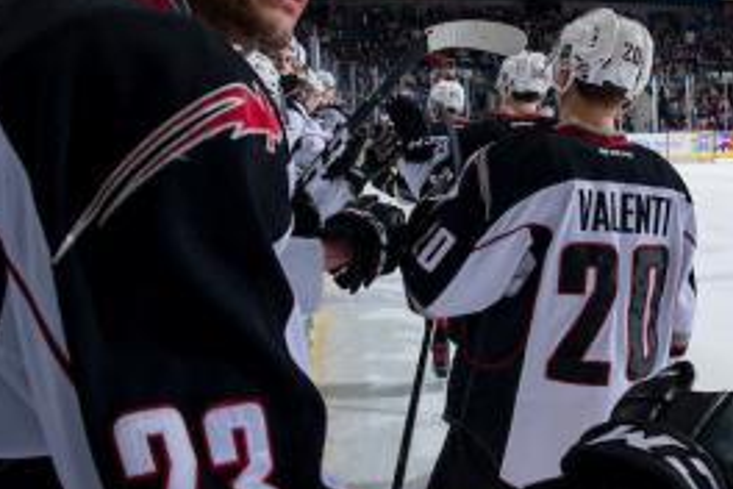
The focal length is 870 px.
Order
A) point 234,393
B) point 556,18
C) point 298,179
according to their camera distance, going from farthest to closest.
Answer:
point 556,18 > point 298,179 > point 234,393

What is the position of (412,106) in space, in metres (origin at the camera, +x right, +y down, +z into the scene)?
(0.20, -0.58, 3.62)

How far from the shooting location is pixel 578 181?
214 cm

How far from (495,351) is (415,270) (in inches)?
11.8

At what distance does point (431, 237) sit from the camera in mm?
2263

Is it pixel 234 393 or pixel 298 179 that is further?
pixel 298 179

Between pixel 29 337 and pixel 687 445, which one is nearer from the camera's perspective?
pixel 29 337

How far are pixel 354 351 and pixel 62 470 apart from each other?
4756 millimetres

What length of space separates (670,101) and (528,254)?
23.7m

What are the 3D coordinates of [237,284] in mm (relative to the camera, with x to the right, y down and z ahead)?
(-102, 31, 755)

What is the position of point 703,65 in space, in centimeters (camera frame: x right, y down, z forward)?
(1143, -605, 2780)

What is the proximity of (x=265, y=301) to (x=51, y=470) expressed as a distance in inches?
11.3

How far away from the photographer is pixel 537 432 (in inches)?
88.1

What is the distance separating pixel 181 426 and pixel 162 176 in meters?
0.20

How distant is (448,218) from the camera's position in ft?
7.42

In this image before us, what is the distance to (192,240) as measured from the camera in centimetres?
74

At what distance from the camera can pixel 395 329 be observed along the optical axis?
6.02 meters

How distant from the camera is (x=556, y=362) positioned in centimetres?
223

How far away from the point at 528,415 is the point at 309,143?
3.19 meters

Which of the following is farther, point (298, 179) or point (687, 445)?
point (298, 179)

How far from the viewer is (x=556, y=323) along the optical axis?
2213 mm

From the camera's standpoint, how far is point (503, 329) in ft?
7.46

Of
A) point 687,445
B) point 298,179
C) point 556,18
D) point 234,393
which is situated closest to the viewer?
point 234,393
